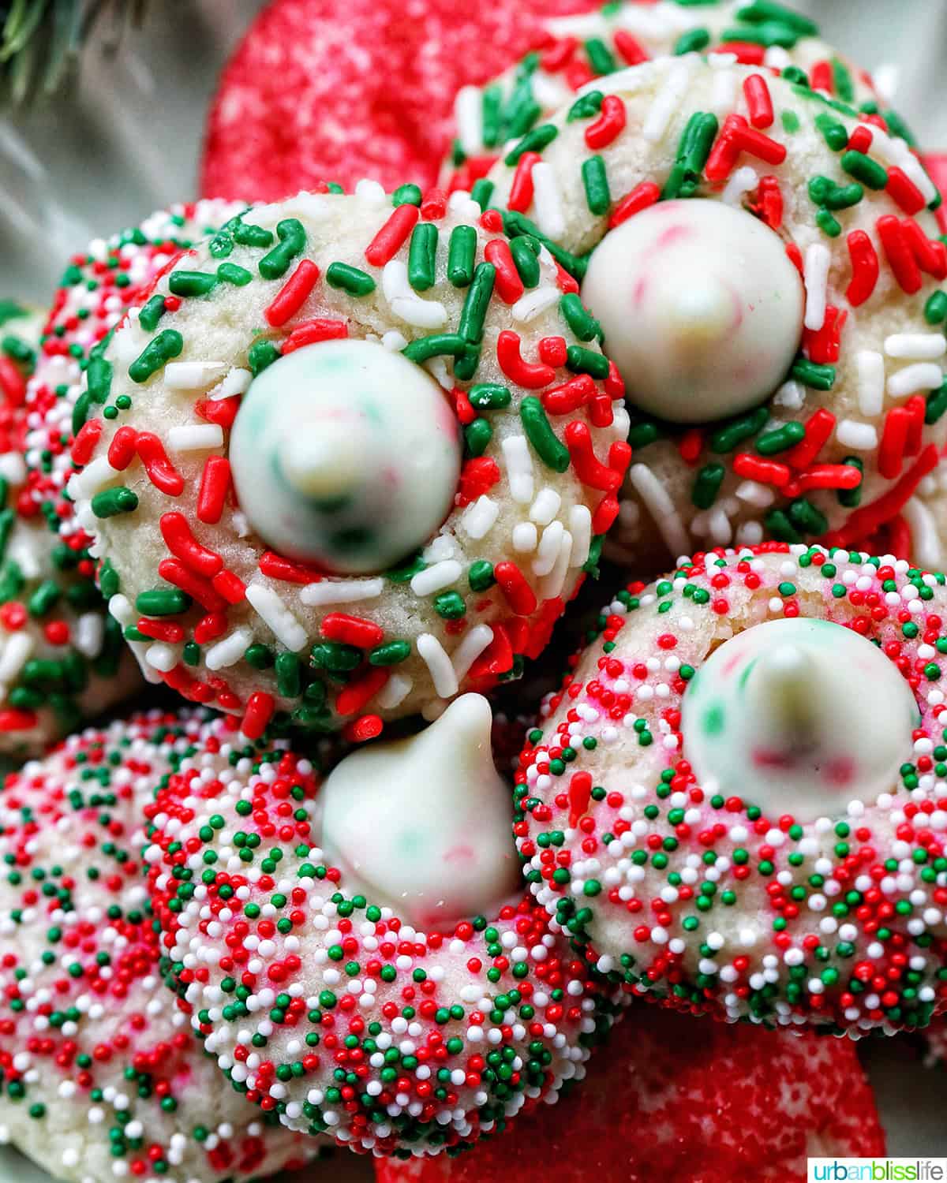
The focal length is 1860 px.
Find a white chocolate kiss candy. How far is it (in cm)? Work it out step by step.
Position in the image: (798, 719)
Edge pixels: (682, 717), (916, 719)
Size in the image = √((916 − 682)² + (719 − 717)²) = 234 px
Physical size ≈ 2.0 cm
Depth = focal length × physical size / size in the image = 1860 × 2.0 / 234 = 15.9 cm
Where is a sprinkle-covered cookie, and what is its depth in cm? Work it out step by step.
Position in the image: (348, 461)
Edge pixels: (140, 646), (561, 272)
Size in the image = √((561 − 140)² + (646 − 272)²) = 563 px
Physical size ≈ 5.2 cm
Depth = focal length × physical size / size in the image = 1860 × 5.2 / 563 = 17.2 cm
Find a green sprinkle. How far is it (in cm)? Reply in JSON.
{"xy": [477, 303], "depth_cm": 17.0}
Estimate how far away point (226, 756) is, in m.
0.189
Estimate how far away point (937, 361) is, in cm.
18.3
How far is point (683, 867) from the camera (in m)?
0.165
